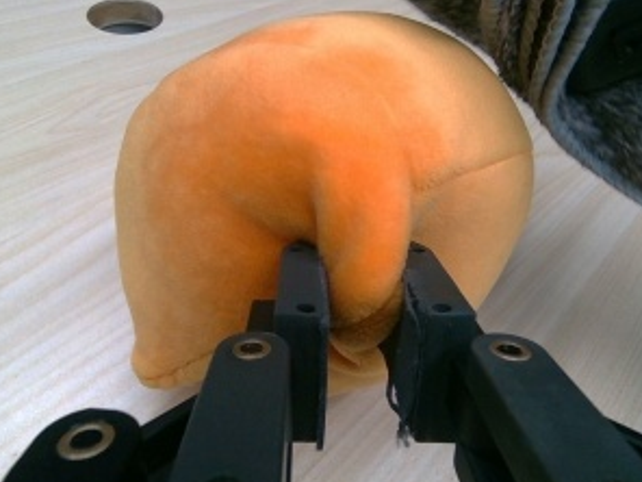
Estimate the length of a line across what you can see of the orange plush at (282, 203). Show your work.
Actual span ≈ 10.0 cm
Edges: (116, 203), (528, 203)
Span in pixels = 528 - 116 = 412 px
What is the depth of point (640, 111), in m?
0.132
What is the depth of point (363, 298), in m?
0.087
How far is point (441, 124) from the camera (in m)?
0.102
